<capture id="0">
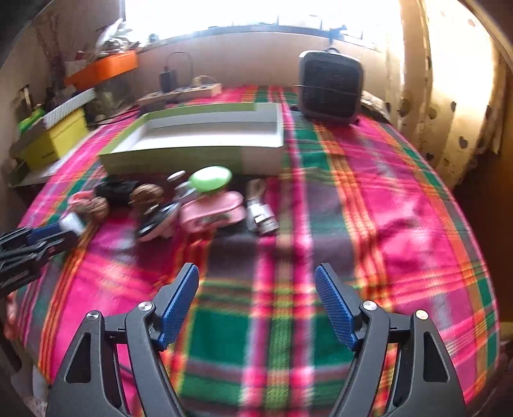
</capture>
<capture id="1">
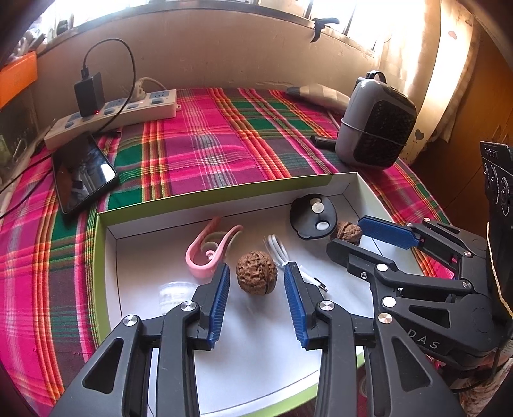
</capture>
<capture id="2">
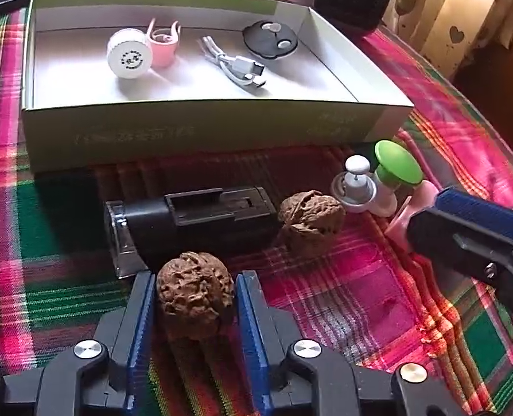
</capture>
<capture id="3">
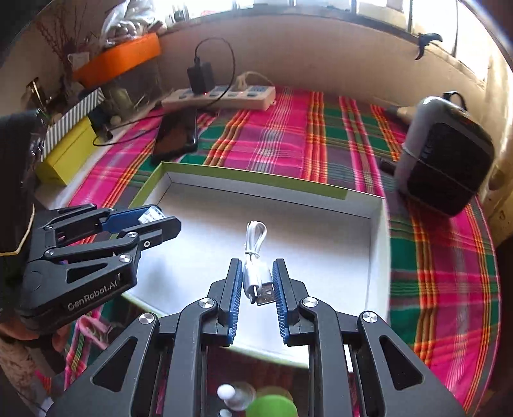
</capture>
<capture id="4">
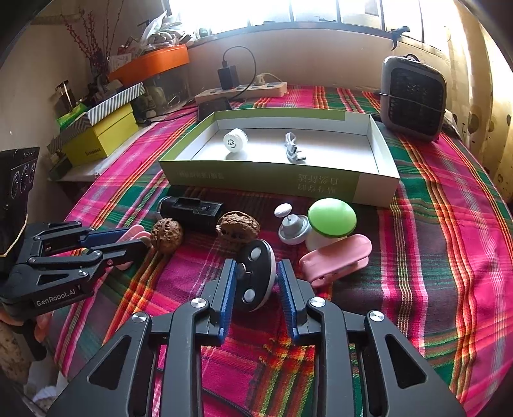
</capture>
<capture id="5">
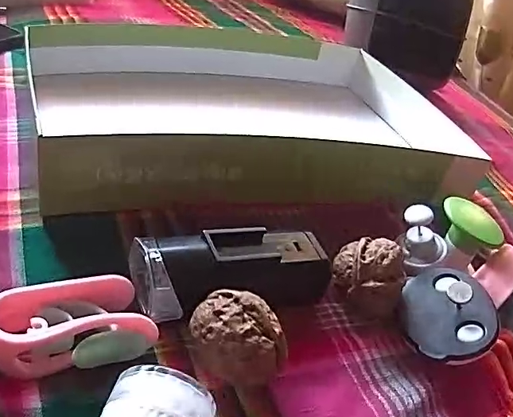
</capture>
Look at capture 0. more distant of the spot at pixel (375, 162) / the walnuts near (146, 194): The spot at pixel (375, 162).
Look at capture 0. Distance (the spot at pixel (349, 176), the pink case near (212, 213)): 15.9 cm.
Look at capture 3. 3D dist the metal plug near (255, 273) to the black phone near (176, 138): 25.7 cm.
